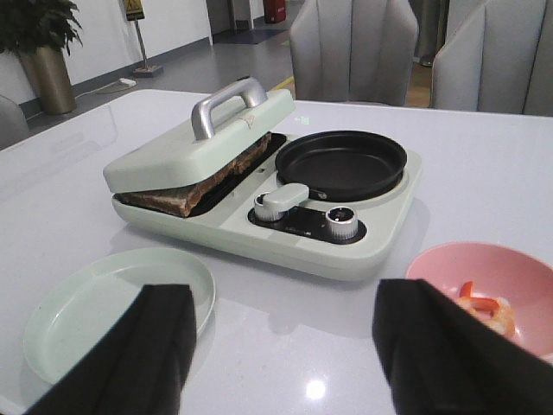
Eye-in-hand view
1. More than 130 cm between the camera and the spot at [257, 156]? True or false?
false
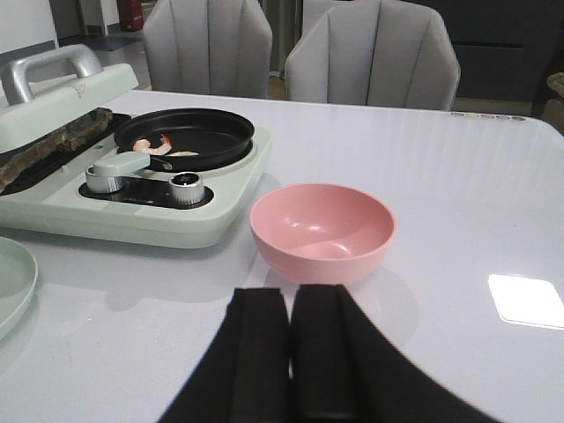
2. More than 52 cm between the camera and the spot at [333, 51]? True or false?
true
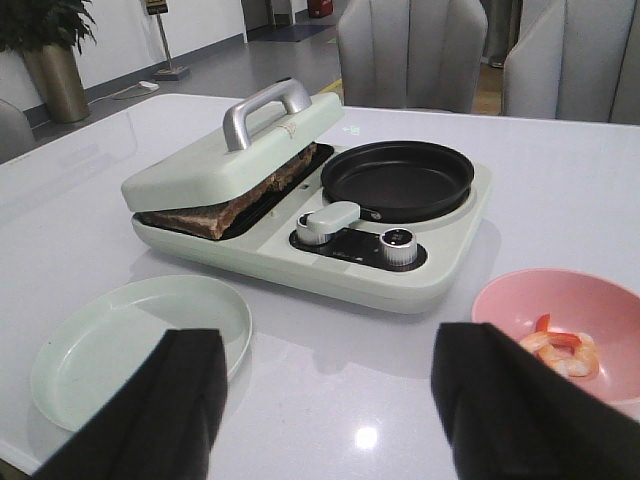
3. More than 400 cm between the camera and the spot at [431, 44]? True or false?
false
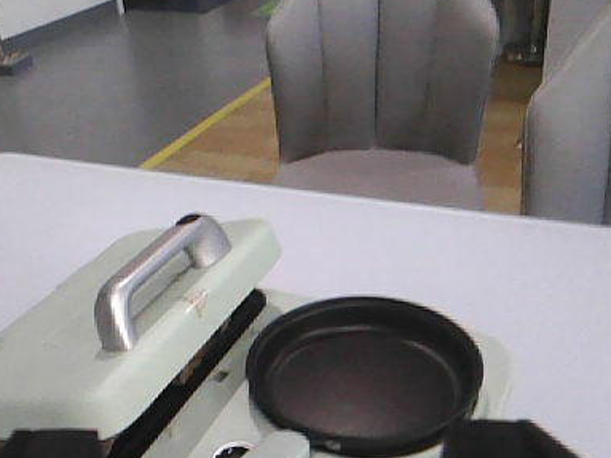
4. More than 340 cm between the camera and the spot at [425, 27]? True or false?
false
